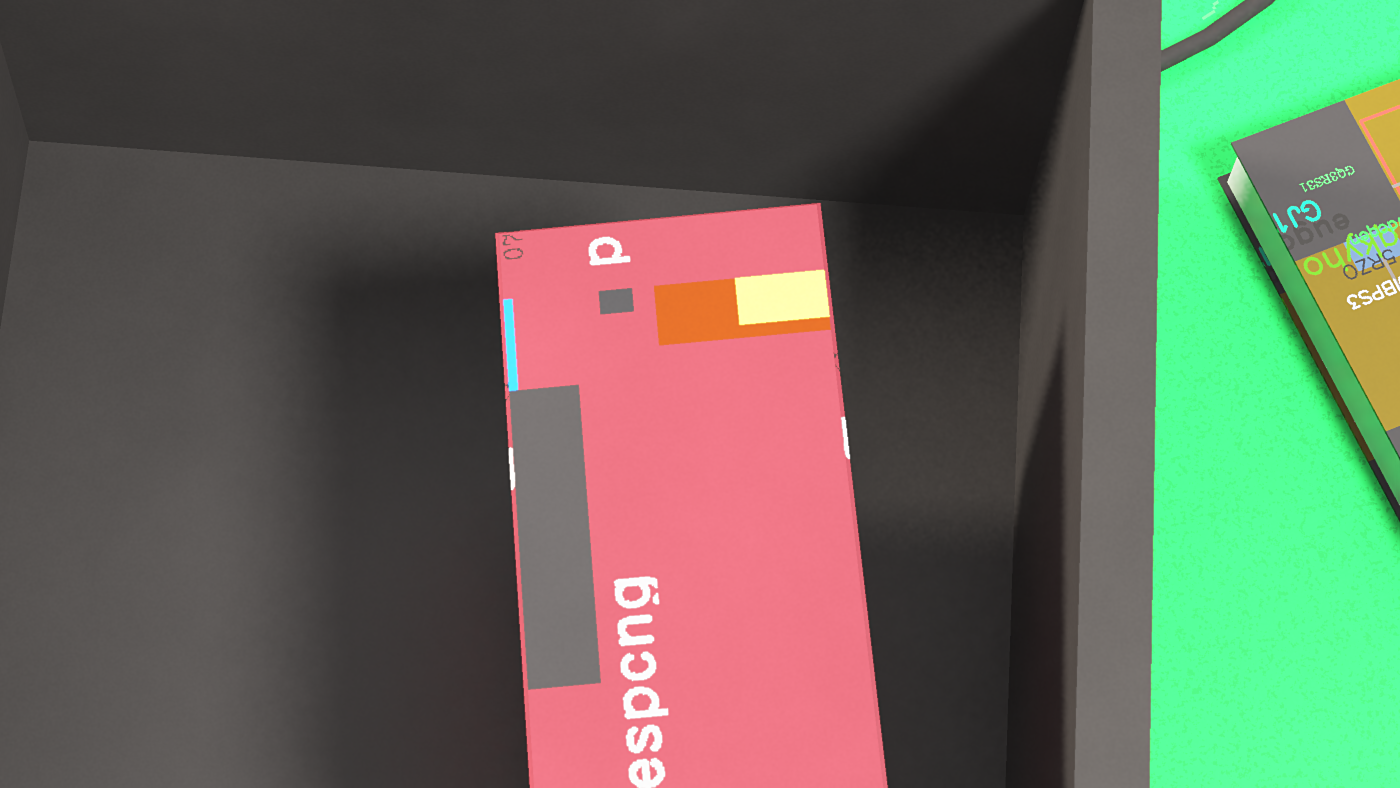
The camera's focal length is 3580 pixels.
Which of the spot at [768, 495] and the spot at [1306, 188] is at the front, depth-wise? spot at [768, 495]
Now find how far the spot at [666, 720] is from the spot at [1306, 188]. [centimetres] 24.5
How far is the spot at [673, 202] from where the picture was taken? [centimetres] 83.4
What distance separates the spot at [1382, 439] from the camera? [centimetres] 80.9
the camera and the spot at [666, 720] less than 44 centimeters apart? no
Camera distance of the spot at [562, 285]? [centimetres] 70.5
